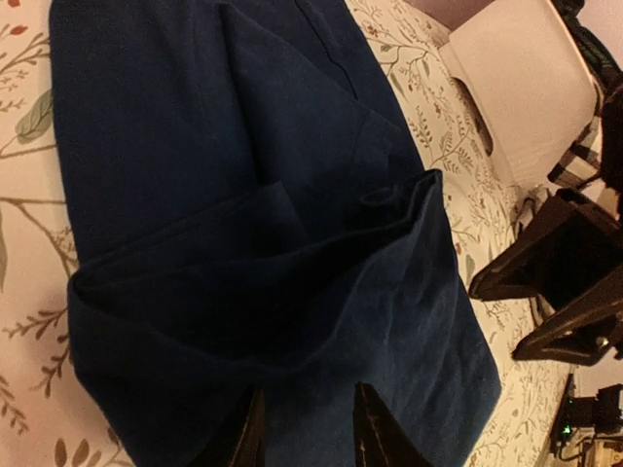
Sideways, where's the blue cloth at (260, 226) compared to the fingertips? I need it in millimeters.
That's 21 millimeters to the left.
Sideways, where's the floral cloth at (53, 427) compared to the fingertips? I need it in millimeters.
That's 93 millimeters to the left.
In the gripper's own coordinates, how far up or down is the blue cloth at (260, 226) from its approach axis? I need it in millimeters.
The gripper should go 28 millimeters up.
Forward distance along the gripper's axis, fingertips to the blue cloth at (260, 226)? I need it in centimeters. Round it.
Around 7 centimeters to go.
